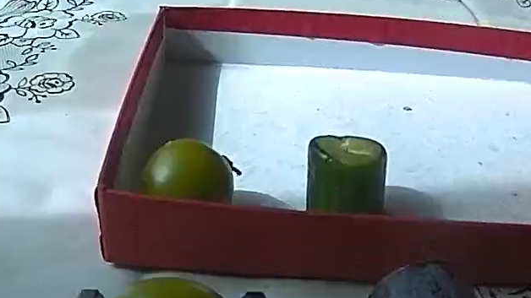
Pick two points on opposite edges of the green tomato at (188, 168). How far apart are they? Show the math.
Real size ≈ 3.2 cm
Edges: (145, 165), (231, 172)
Size in pixels = √((231 − 145)² + (172 − 165)²) = 86 px
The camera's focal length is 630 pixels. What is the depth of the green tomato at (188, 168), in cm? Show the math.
Depth = focal length × real size / size in pixels = 630 × 3.2 / 86 = 23.4 cm
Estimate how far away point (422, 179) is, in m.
0.28
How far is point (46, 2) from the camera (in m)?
0.48
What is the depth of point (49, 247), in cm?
23.8
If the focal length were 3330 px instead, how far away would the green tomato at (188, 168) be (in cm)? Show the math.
Depth = focal length × real size / size in pixels = 3330 × 3.2 / 86 = 123.9 cm
